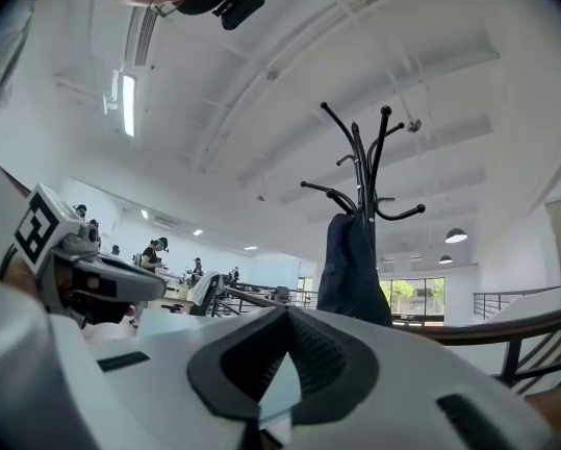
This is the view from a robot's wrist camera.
**Pick the nearer of the point at column 354, row 271 and the point at column 390, row 183. Reply in plain English.**
Between the point at column 354, row 271 and the point at column 390, row 183, the one closer to the camera is the point at column 354, row 271.

**Estimate the depth separation of the point at column 351, row 181 relative to the point at column 376, row 160. Reply in plain English.**
The point at column 351, row 181 is more remote from the camera than the point at column 376, row 160 by 3.24 meters.

**distance camera the point at column 336, row 146
Reply in plain English.**
The z-distance from the camera to the point at column 336, row 146 is 2.72 meters.

**Find the distance between the point at column 295, row 182 and the camera. Reply in plain English.**
Seen from the camera, the point at column 295, row 182 lies at a depth of 3.97 meters.

**Range to the point at column 196, row 111? Reply in plain English.**
The range from the camera to the point at column 196, row 111 is 2.18 meters.

**Measure the straight-line distance from the point at column 196, row 111 to the point at column 295, row 182. Reply in plain English.**
Between the point at column 196, row 111 and the point at column 295, row 182, the distance is 2.68 meters.

